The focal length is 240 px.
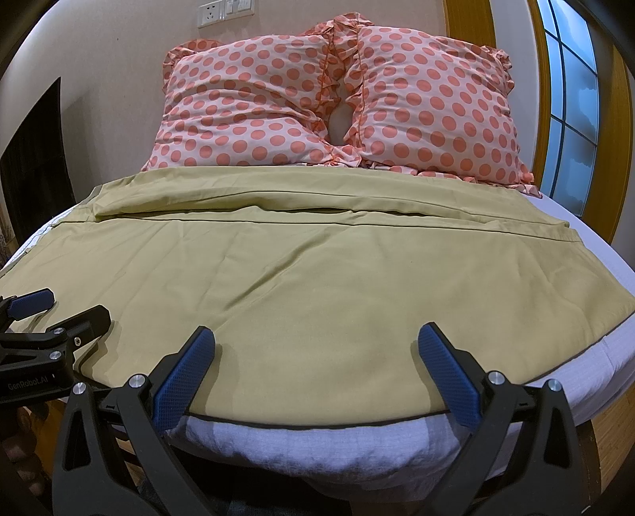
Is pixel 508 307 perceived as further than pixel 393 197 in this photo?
No

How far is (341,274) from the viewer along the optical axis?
0.532ft

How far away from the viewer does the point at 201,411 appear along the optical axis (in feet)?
0.266

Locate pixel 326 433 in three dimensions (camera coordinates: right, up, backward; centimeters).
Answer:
(0.3, -6.7, -7.7)

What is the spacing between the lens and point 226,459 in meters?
0.068

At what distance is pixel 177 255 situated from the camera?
180mm

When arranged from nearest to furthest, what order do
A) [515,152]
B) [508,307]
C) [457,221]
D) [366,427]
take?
[366,427]
[508,307]
[457,221]
[515,152]

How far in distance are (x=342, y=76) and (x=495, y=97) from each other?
1.214ft

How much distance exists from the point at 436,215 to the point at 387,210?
0.193 ft

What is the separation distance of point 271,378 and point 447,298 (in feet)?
0.371

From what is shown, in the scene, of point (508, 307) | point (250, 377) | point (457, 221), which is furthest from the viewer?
point (457, 221)

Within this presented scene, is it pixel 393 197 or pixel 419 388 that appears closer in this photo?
pixel 419 388

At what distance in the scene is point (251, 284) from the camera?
152 mm

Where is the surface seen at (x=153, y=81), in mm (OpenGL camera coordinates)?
(-512, 549, -476)

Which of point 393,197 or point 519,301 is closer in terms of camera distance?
point 519,301

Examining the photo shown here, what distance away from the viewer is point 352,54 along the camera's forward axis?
0.422m

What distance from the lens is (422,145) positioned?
37.9cm

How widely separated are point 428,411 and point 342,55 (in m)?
0.643

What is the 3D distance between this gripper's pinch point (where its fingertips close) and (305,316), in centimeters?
1.0

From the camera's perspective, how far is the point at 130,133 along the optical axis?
1.844 feet

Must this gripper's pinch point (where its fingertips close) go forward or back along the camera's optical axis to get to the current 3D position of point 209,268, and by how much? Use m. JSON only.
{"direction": "forward", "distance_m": 0.038}

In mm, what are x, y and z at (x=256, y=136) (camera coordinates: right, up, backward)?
(-118, 235, -421)

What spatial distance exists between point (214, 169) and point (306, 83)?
0.287 metres

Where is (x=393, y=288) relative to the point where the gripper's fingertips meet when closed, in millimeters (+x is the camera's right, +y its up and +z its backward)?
(46, 18, -20)

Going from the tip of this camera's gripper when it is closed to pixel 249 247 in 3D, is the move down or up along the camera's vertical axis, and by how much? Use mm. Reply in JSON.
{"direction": "up", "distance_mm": 46}

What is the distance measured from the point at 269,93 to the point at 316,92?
109 mm

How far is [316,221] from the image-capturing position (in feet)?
0.736
